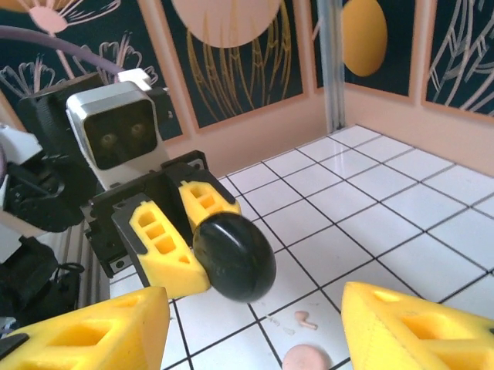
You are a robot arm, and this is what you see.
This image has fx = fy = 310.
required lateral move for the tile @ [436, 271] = right
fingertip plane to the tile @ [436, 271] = 25.8 cm
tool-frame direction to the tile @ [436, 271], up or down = down
